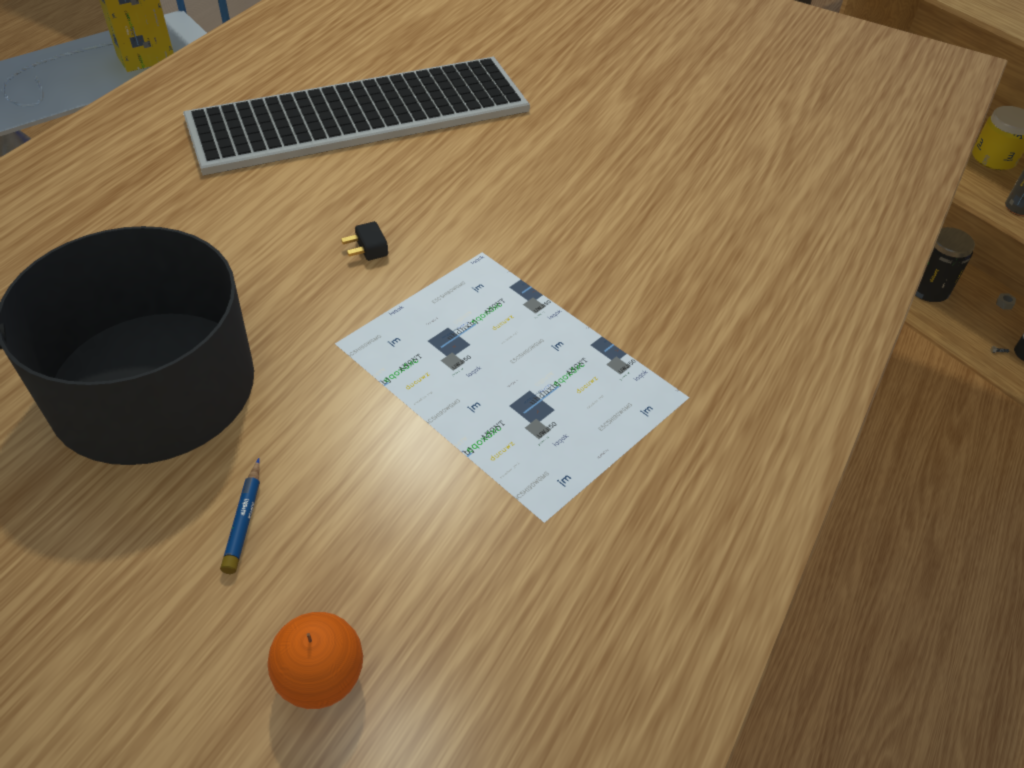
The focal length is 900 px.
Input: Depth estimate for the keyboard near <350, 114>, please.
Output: 116.7 cm
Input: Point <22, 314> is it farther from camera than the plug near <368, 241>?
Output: no
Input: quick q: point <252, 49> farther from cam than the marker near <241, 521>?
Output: yes
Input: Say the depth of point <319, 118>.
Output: 116.2 cm
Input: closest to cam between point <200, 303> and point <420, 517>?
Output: point <420, 517>
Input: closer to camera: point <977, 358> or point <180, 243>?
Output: point <180, 243>
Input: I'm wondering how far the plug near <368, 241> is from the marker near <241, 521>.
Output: 36.5 cm
